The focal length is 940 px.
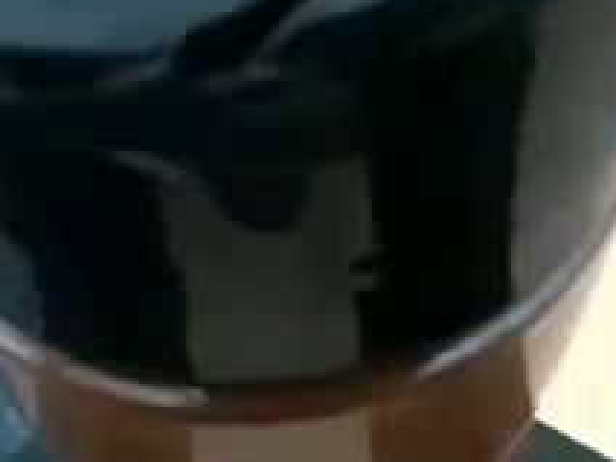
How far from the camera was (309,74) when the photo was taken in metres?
0.047

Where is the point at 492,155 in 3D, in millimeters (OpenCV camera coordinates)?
(10, -4, 53)

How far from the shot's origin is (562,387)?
25.1 cm

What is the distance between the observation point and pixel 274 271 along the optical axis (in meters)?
0.054

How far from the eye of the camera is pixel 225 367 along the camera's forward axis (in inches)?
2.31

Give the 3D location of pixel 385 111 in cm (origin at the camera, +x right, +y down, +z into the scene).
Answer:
(0.4, -0.6, 4.8)

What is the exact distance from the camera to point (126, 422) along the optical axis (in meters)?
0.063

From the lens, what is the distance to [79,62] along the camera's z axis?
4.7cm

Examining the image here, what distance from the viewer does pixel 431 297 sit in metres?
0.058

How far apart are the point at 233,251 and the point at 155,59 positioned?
1.2cm

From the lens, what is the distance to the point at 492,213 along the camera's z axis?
2.18 inches
